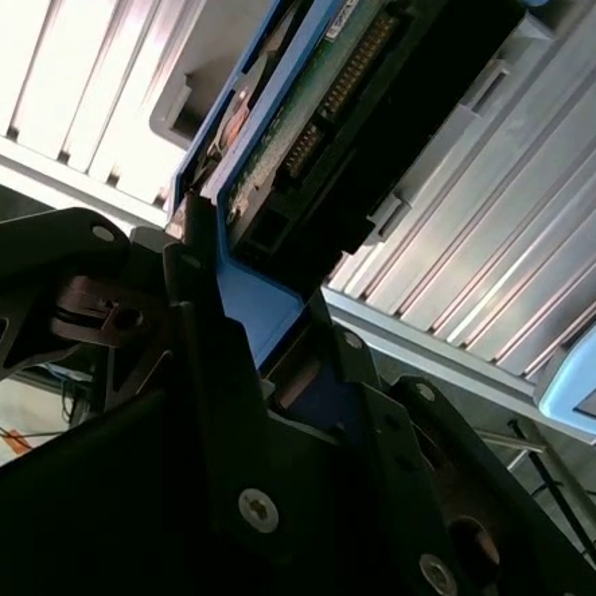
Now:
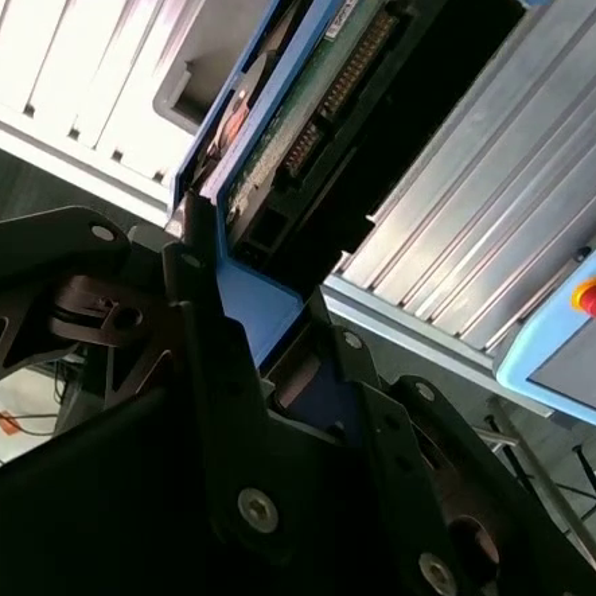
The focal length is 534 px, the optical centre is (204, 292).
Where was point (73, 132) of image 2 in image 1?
[62, 155]
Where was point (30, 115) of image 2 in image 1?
[14, 138]
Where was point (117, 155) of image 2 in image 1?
[113, 179]
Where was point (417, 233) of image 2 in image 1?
[448, 254]
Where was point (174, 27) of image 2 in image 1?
[172, 33]
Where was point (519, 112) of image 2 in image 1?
[564, 117]
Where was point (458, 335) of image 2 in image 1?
[494, 361]
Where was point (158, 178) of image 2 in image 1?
[158, 203]
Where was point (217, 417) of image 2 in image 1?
on the gripper
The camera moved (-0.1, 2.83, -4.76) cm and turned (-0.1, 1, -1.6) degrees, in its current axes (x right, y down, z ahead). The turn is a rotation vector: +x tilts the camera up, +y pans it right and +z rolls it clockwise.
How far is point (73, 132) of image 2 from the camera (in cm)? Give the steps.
Match in image 1: (62, 155)
Lens distortion: small
With the camera's turn undone = (62, 155) rotated by (0.1, -1, 1.6) degrees = (56, 149)
Parallax in x = 56 - 73 = -17 px
Pixels from centre = 56 - 204 = -148 px
Depth = (focal length * move right - pixels from centre * move ahead) / parallax = (534 * (-0.1) - (-148) * (-4.76)) / (-17) = (-53.4 - 704.48) / (-17) = -757.88 / (-17) = 44.6 cm
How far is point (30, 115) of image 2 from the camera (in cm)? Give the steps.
Match in image 1: (14, 138)
Lens distortion: small
With the camera's turn undone = (14, 138) rotated by (0.1, -1, 1.6) degrees = (8, 131)
Parallax in x = 8 - 30 = -22 px
Pixels from centre = 8 - 204 = -196 px
Depth = (focal length * move right - pixels from centre * move ahead) / parallax = (534 * (-0.1) - (-196) * (-4.76)) / (-22) = (-53.4 - 932.96) / (-22) = -986.36 / (-22) = 44.8 cm
